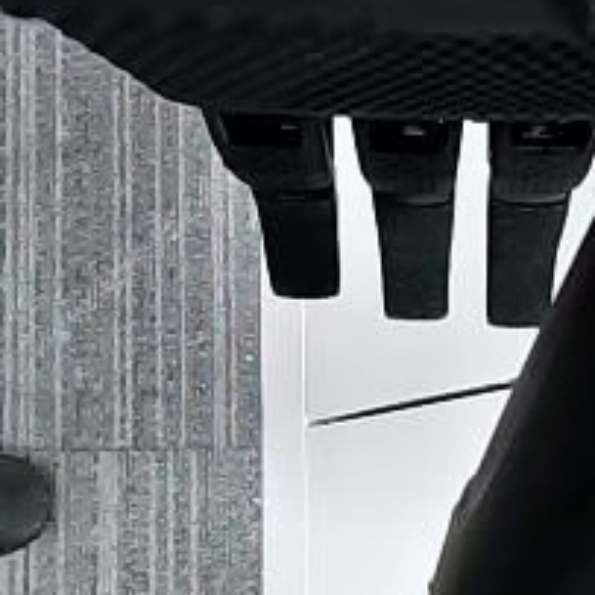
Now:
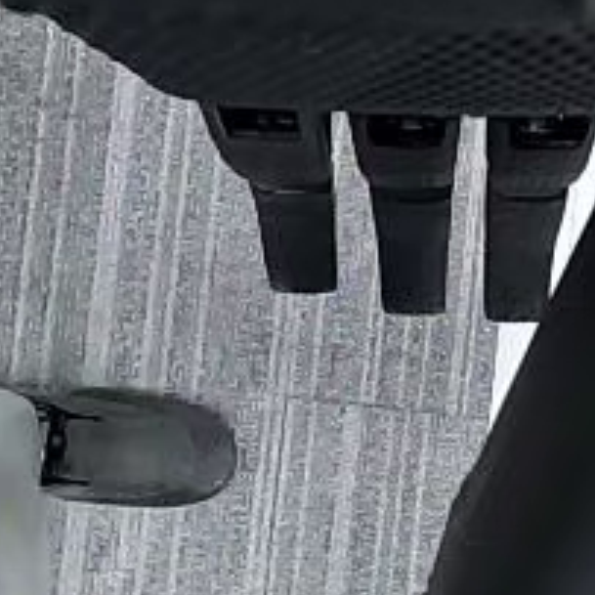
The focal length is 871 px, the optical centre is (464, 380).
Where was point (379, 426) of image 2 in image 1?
[140, 469]
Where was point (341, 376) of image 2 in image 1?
[89, 422]
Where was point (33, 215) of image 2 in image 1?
out of view
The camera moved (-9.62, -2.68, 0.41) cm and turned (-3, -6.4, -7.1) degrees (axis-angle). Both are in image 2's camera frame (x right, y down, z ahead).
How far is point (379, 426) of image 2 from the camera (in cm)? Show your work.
Same point in image 1: (140, 469)
Lens distortion: small
With the camera's turn undone = (140, 469) rotated by (3, 6.4, 7.1) degrees = (242, 388)
Disparity in x = 242 - 379 = -137 px
Pixels from centre = 242 - 464 = -222 px
Depth = (focal length × move right - pixels from centre × move ahead) / disparity = (871 × (-9.62) - (-222) × 0.41) / (-137) = (-8379.02 - (-91.02)) / (-137) = -8288 / (-137) = 60.5 cm
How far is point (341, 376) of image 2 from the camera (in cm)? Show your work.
Same point in image 1: (89, 422)
Lens distortion: small
With the camera's turn undone = (89, 422) rotated by (3, 6.4, 7.1) degrees = (200, 337)
Disparity in x = 200 - 341 = -141 px
Pixels from centre = 200 - 464 = -264 px
Depth = (focal length × move right - pixels from centre × move ahead) / disparity = (871 × (-9.62) - (-264) × 0.41) / (-141) = (-8379.02 - (-108.24)) / (-141) = -8270.78 / (-141) = 58.7 cm
